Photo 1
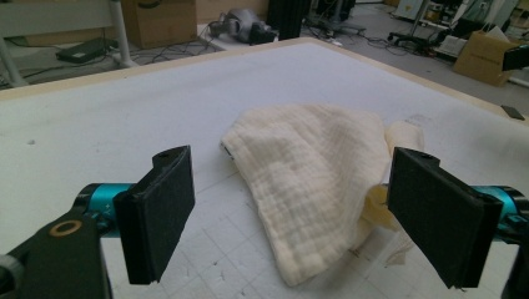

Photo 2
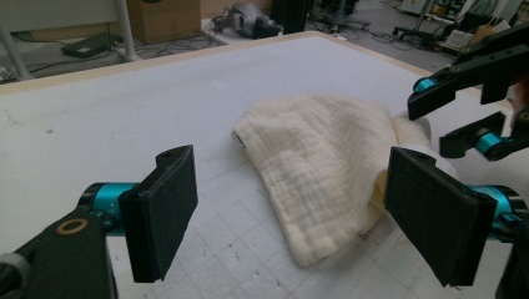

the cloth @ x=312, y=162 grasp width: 106 mm.
